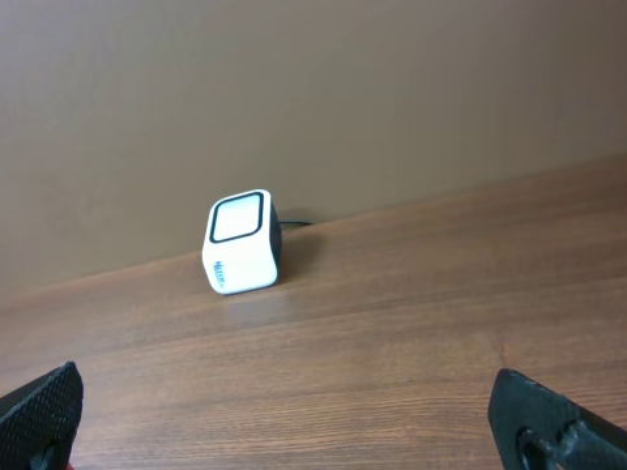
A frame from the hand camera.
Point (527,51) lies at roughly 20.2 inches from the camera.
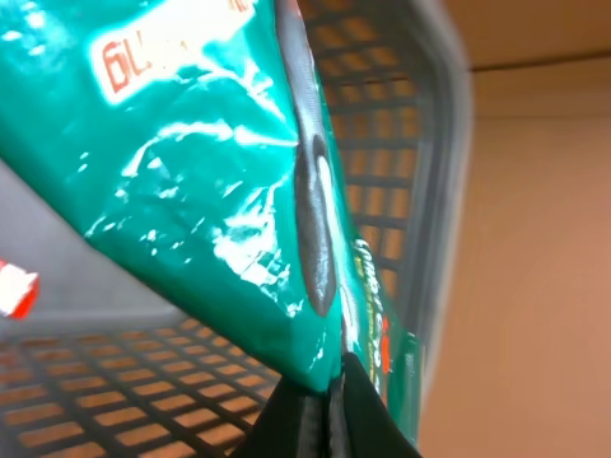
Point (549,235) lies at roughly 21.8 inches from the camera.
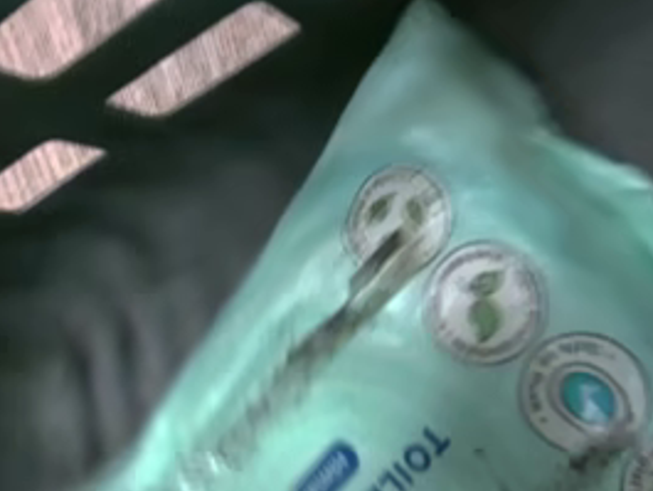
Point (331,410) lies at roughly 4.0 inches from the camera.
